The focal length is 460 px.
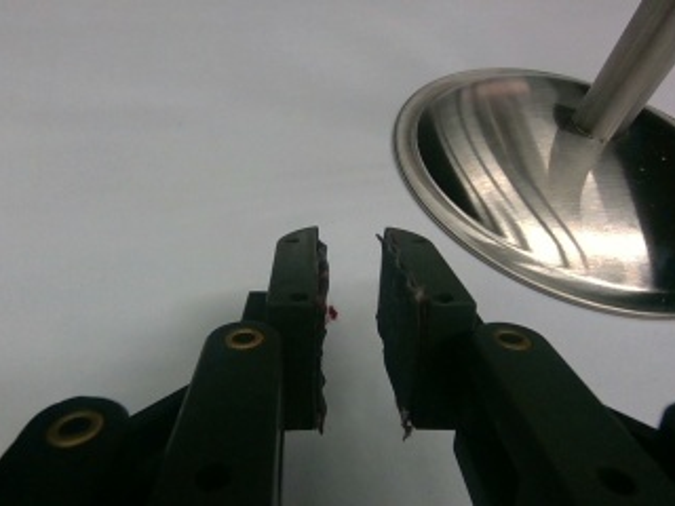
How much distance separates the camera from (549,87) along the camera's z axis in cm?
21.5

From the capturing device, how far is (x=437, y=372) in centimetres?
7.8

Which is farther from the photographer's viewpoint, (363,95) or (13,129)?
(363,95)

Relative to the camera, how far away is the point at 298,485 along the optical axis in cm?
10.2

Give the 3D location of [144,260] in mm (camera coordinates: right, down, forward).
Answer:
(-59, 2, 136)

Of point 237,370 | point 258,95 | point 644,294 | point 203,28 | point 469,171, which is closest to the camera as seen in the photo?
point 237,370

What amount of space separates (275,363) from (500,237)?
0.112m

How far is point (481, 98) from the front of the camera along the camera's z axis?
8.05 inches

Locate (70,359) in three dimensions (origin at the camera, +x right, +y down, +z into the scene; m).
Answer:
(-0.069, 0.028, 0.113)

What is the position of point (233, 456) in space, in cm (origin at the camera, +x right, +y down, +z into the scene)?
(-1.1, 2.2, 4.8)

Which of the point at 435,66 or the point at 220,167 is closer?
the point at 220,167

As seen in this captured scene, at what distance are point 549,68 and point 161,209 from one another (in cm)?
21.3

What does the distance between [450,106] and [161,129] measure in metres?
0.121

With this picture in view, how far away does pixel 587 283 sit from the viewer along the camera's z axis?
5.82 inches

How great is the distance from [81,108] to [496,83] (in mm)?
182

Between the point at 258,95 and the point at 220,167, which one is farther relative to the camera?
the point at 258,95

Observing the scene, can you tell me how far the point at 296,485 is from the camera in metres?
0.102

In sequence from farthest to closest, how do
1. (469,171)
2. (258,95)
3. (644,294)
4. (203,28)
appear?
(203,28)
(258,95)
(469,171)
(644,294)

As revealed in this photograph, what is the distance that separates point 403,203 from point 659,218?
0.089 m

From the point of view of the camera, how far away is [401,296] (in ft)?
0.277

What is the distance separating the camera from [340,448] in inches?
4.28

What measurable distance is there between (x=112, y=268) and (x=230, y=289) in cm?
3.6

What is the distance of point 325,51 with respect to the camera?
0.231 m
